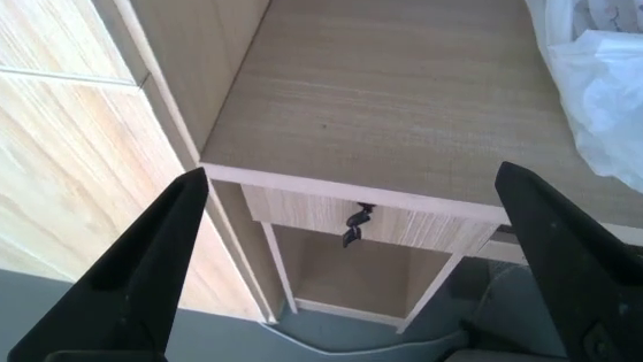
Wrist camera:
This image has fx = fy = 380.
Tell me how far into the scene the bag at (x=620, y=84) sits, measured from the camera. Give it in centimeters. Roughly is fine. 33 cm
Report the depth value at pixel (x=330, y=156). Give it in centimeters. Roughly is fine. 40 cm
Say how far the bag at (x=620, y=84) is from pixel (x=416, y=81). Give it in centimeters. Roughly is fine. 20 cm
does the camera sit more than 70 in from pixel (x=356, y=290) nope
